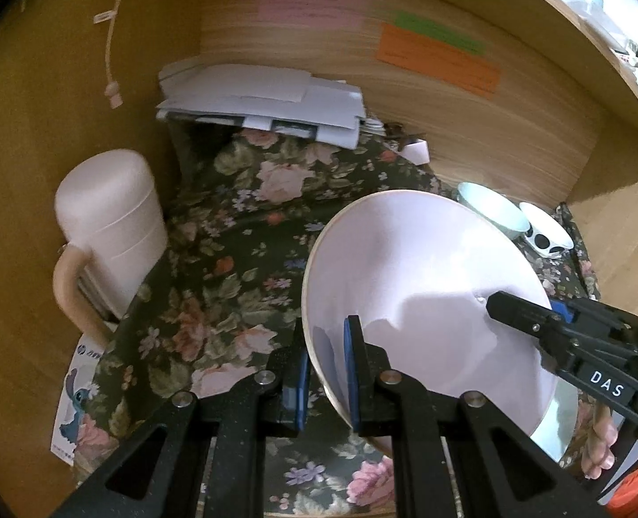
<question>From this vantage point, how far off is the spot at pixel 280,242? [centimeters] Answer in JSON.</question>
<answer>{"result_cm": 30.0}</answer>
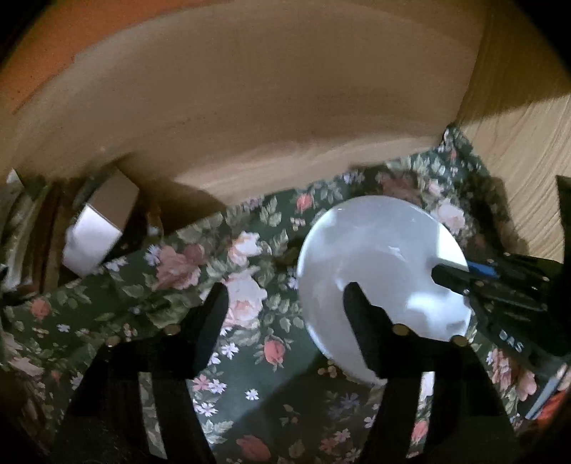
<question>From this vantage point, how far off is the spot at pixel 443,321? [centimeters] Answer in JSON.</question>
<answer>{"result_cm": 12.9}</answer>
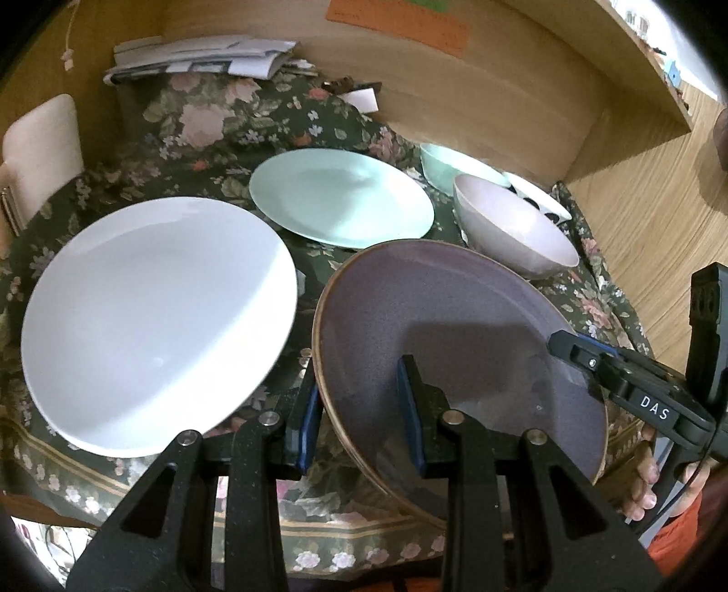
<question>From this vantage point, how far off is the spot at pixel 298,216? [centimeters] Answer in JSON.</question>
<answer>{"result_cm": 23.7}</answer>
